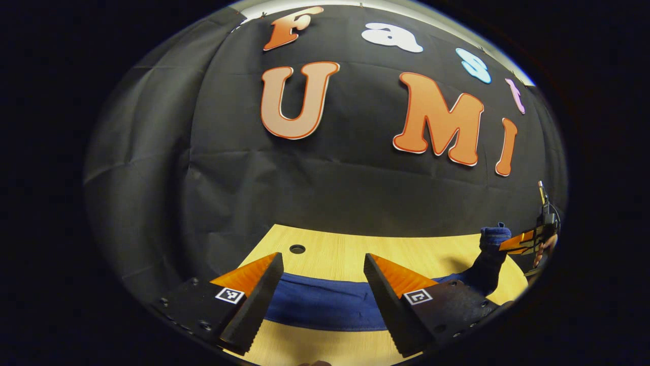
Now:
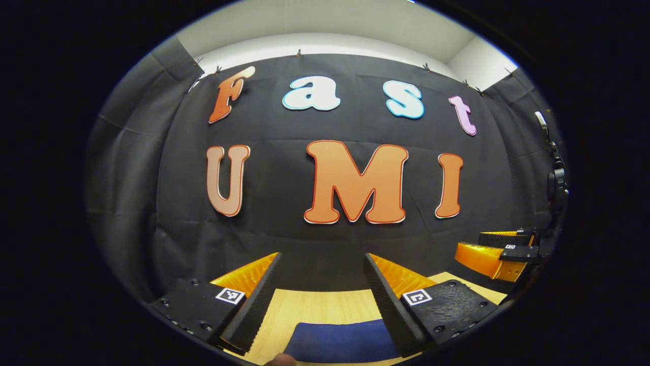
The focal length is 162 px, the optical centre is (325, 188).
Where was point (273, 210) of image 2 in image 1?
[358, 133]
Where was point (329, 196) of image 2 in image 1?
[421, 125]
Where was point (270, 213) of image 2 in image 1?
[354, 137]
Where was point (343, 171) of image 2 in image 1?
[434, 104]
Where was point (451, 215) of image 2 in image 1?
[504, 175]
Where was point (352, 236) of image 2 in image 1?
[432, 171]
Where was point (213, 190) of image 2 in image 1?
[272, 113]
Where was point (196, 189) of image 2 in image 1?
[246, 112]
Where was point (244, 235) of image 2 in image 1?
[311, 162]
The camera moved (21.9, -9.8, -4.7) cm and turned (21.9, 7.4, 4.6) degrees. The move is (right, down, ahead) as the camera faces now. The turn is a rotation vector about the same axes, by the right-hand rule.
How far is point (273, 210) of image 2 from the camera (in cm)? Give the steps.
In image 1: (358, 133)
Lens distortion: too large to triangulate
Depth by eye ≈ 57.0 cm
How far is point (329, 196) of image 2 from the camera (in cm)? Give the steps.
In image 1: (421, 125)
Lens distortion: too large to triangulate
Depth by eye ≈ 56.3 cm
